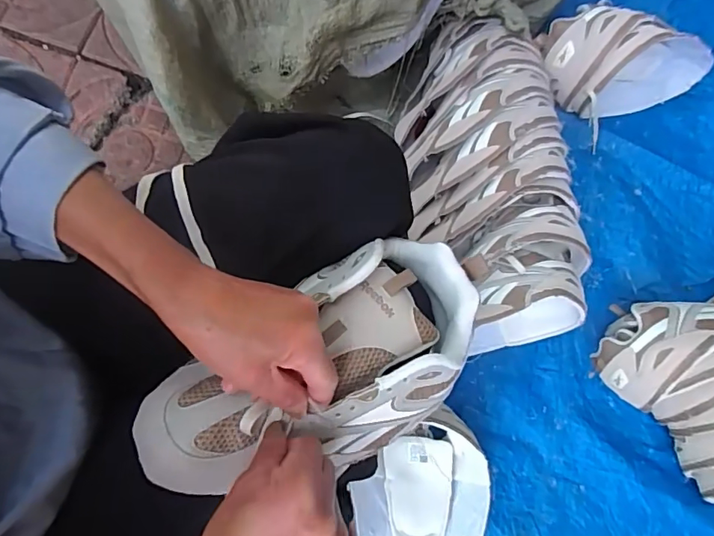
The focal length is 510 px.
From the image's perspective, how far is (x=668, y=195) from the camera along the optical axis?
797mm

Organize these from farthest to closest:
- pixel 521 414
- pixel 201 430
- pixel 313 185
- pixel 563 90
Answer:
pixel 563 90, pixel 521 414, pixel 313 185, pixel 201 430

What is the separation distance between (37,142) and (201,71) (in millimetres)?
432

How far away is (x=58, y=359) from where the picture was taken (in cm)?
34.6

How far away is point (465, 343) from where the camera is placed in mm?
367

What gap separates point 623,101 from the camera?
0.825m

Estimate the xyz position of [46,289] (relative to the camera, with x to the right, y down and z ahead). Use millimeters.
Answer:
(-270, 19, 439)

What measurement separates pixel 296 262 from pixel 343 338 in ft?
0.207

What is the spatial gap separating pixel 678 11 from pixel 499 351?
692mm

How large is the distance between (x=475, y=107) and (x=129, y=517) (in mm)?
596

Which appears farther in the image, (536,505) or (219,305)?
(536,505)

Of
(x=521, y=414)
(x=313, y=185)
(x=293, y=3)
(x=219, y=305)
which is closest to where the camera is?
(x=219, y=305)

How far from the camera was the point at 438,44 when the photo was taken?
0.725 meters

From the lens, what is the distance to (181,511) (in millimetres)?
383

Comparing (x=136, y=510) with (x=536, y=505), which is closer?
(x=136, y=510)

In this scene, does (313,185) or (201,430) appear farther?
(313,185)

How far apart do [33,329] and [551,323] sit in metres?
0.619

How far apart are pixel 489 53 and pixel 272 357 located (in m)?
0.569

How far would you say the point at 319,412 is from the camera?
1.034 ft

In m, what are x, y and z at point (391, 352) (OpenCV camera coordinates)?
(0.023, 0.057, 0.339)

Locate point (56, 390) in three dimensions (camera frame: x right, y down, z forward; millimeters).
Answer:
(-201, 82, 339)

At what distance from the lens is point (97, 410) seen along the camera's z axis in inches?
15.86

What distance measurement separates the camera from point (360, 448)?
358 millimetres
